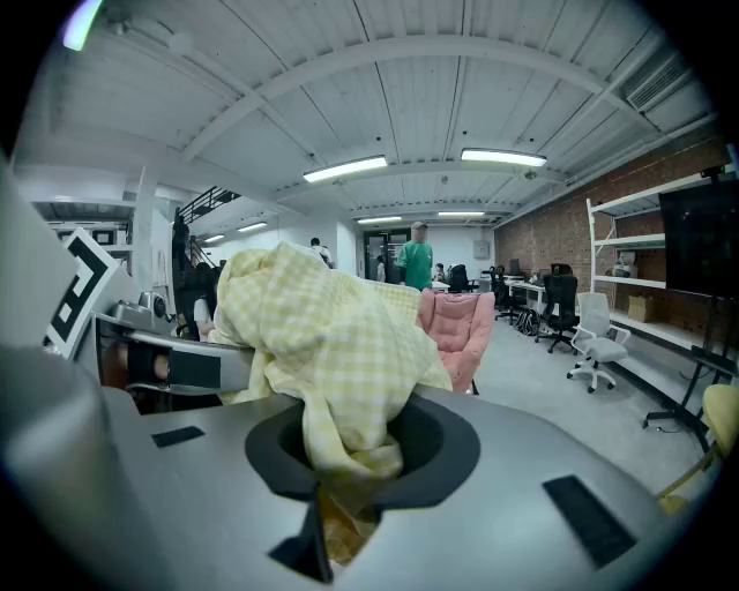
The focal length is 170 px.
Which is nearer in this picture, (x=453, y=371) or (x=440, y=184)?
(x=453, y=371)

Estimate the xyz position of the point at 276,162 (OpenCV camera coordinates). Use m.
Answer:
(-1.485, -2.091, 2.234)

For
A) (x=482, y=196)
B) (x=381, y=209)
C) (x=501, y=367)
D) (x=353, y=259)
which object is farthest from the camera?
(x=353, y=259)

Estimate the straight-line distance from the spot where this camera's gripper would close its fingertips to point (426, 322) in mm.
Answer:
1423

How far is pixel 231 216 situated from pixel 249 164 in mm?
2495

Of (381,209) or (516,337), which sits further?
(381,209)

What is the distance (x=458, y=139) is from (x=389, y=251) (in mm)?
3873

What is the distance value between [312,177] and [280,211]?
9.765ft

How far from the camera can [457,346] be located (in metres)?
1.213

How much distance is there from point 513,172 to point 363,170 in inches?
102.50

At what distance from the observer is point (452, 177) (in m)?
2.927

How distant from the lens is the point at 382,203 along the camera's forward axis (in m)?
4.505

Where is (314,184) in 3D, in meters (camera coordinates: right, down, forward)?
(-1.046, -2.083, 2.979)

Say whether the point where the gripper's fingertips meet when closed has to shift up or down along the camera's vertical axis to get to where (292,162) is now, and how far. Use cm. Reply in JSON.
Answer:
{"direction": "up", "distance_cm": 216.1}

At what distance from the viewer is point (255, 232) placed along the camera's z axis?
496.6 centimetres

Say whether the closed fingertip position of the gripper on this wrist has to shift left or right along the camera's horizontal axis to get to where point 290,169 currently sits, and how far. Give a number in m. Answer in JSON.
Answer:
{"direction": "left", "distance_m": 1.348}

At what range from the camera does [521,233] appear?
3676mm

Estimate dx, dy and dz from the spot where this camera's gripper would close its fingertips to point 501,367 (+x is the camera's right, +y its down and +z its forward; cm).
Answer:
(147.0, 78.2, 146.1)

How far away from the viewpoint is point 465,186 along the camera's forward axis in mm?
3244

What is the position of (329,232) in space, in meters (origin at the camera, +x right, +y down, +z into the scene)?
(-1.028, -1.558, 4.381)

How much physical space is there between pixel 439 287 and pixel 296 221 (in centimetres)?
419.4

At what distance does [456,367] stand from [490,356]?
1.406 metres

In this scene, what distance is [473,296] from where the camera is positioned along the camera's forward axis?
1.324 meters

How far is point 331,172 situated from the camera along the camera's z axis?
2.130 meters

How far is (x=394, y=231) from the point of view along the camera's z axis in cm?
541.1

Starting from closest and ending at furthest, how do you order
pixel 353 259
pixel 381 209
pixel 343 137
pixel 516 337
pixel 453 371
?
pixel 453 371 → pixel 343 137 → pixel 516 337 → pixel 381 209 → pixel 353 259

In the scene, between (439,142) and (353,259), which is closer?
(439,142)
